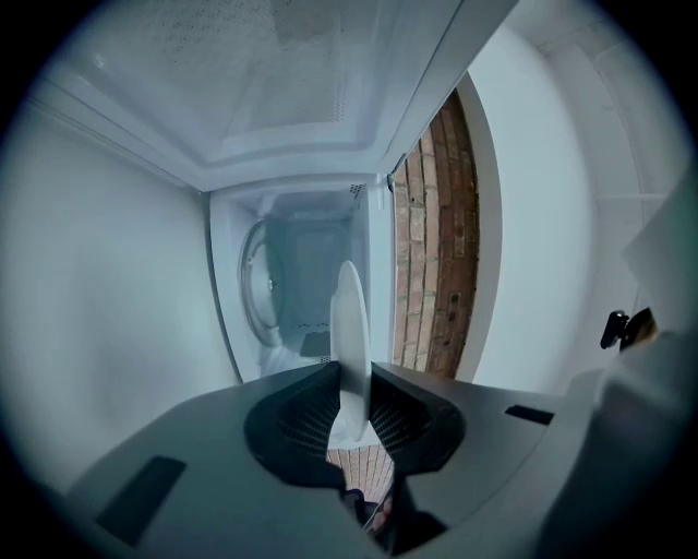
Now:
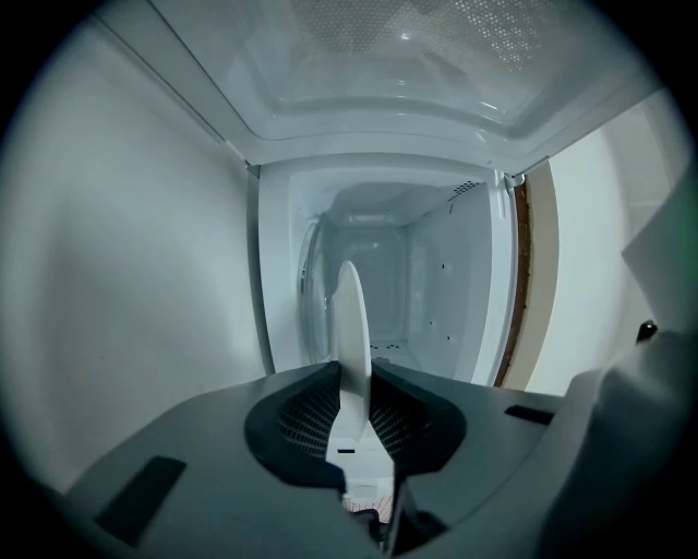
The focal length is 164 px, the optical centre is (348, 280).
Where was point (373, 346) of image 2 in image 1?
[326, 323]
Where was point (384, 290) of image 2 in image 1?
[332, 275]
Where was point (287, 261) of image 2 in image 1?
[228, 253]
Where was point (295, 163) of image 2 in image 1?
[228, 190]
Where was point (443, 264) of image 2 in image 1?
[362, 250]
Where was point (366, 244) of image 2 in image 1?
[314, 235]
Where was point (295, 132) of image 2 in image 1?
[220, 177]
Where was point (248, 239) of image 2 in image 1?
[205, 241]
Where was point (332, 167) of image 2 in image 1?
[250, 191]
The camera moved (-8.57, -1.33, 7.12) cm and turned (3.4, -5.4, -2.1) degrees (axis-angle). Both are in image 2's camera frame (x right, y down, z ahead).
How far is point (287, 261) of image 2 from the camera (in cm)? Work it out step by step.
Match in image 1: (228, 253)
Lens distortion: too large to triangulate
Estimated depth ≈ 13.0 cm
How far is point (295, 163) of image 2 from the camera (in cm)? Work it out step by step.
Match in image 1: (228, 190)
Lens distortion: too large to triangulate
Estimated depth ≈ 11.0 cm
